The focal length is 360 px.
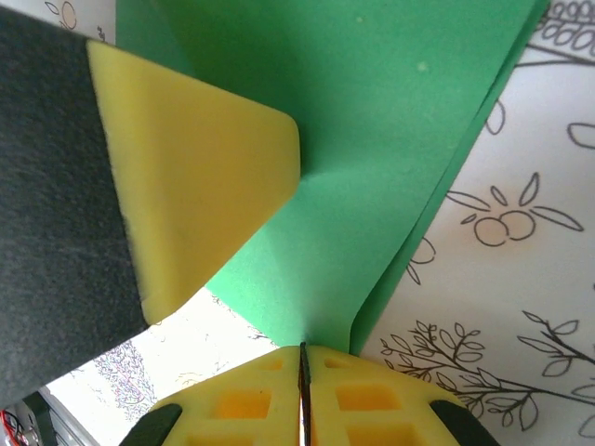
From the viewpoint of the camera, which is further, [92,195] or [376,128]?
[376,128]

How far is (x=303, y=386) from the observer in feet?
0.241

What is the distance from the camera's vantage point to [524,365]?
2.47 inches

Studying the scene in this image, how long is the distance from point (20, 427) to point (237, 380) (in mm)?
356

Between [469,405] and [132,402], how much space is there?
0.162 metres

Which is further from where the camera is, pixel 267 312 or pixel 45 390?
pixel 45 390

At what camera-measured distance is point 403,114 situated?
0.061 metres

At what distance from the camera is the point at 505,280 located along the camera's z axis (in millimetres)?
60

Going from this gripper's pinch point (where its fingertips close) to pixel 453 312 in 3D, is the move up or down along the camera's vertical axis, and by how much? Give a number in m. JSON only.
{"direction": "up", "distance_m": 0.019}

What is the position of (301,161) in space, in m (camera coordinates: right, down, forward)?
(0.000, -0.013, 0.075)

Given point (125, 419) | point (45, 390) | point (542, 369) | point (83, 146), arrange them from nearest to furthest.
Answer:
point (83, 146) < point (542, 369) < point (125, 419) < point (45, 390)

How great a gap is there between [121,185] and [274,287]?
5.7 cm

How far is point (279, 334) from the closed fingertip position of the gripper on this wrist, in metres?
0.010

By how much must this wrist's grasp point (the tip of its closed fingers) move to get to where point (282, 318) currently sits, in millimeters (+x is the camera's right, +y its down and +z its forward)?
(-6, -11, 1)

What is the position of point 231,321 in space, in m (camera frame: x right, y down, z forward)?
(-0.021, 0.029, 0.108)

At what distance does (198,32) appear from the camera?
81mm

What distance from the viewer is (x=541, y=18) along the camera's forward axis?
48 mm

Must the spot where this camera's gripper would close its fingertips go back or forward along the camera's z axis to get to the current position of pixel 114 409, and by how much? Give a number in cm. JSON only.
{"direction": "forward", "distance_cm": 9.9}

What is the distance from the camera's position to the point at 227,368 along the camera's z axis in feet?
0.383

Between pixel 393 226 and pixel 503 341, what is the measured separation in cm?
2.8

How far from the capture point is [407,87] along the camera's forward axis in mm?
59

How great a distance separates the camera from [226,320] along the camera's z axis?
0.357ft

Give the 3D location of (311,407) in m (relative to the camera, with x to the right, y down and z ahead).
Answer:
(0.002, 0.032, 0.063)

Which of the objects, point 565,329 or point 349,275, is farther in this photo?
point 349,275

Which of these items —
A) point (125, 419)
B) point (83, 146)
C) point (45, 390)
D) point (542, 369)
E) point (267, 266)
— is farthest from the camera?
point (45, 390)

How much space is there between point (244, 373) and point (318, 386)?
0.016 metres

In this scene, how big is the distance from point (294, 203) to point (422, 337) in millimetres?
38
